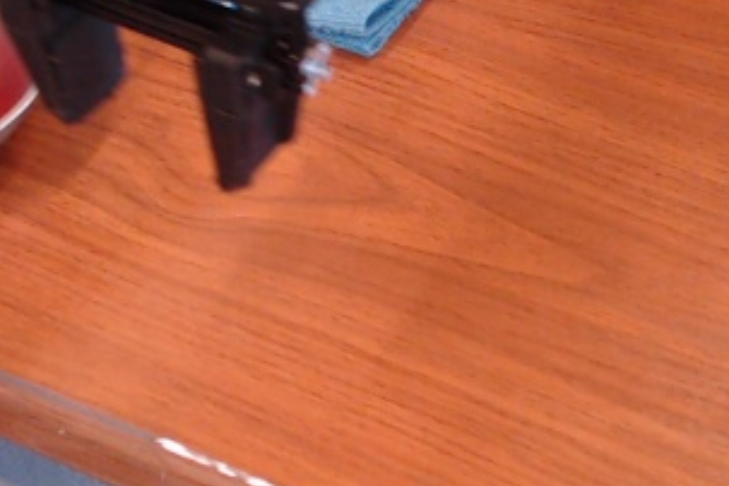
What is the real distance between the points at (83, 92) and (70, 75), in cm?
0.8
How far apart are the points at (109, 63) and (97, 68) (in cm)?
0.5
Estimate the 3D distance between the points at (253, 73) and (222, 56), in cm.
0.9
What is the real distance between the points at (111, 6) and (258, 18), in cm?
4.6
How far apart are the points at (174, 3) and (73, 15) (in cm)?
4.0
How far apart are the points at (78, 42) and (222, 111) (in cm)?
6.2
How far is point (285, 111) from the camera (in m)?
0.38
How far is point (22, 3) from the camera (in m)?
0.37
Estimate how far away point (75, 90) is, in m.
0.40
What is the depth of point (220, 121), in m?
0.35
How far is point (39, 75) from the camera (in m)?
0.39
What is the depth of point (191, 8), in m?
0.36
